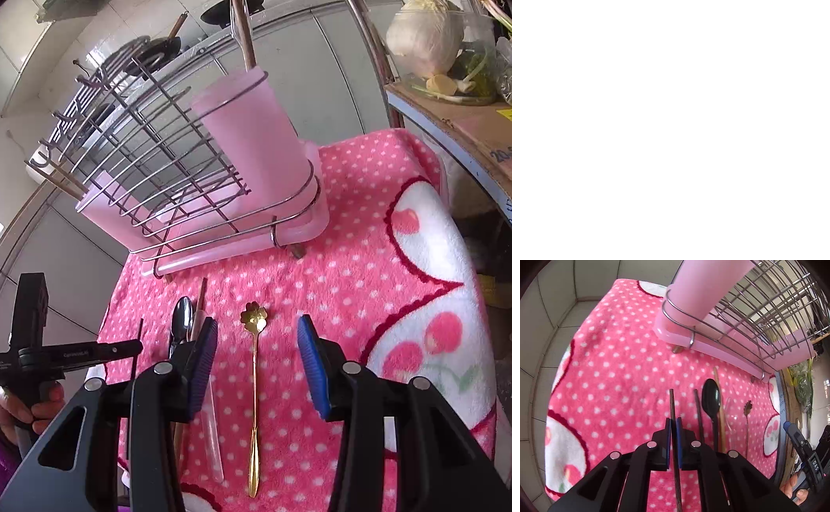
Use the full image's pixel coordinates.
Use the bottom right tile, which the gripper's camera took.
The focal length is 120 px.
- Tell me the distance between the camera and pixel (611, 362). Answer in cm. Round it.
= 13
- What's the camera's distance to pixel (661, 310) in cm? Round it.
= 13
- Is the pink towel at (613, 376) nearer than 9cm to the camera or not? Answer yes or no.
= No.
- Compute the depth difference, pixel (686, 399) minus pixel (628, 420). Answer in cm. Round it.
= 3
- Range to pixel (685, 406) in cm? Round it.
= 15
- Pixel (663, 485) is how far from the camera in cm? Round it.
= 12
